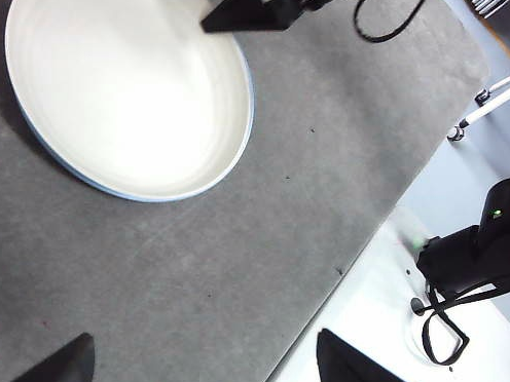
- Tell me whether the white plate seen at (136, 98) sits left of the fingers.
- yes
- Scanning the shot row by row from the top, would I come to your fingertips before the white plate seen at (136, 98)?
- No.
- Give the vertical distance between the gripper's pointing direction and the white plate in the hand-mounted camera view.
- It's 3.9cm up.
